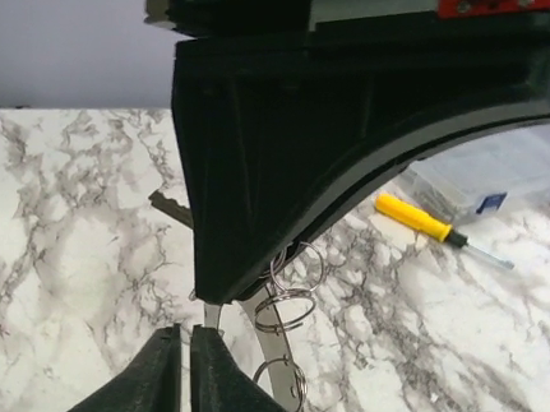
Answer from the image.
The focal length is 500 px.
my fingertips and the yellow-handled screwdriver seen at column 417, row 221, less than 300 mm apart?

no

